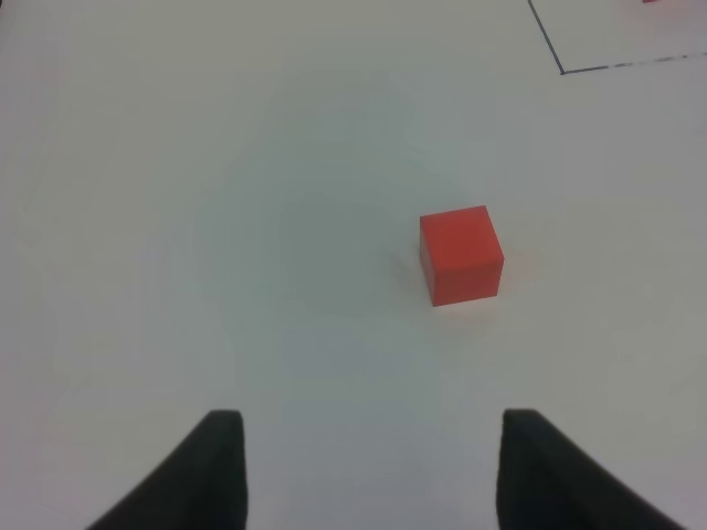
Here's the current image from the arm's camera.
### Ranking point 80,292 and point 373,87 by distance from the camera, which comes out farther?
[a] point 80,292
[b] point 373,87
[b]

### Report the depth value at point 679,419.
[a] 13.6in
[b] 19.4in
[a]

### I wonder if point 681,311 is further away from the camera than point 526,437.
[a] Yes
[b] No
[a]

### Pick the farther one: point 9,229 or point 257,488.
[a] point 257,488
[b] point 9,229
[b]

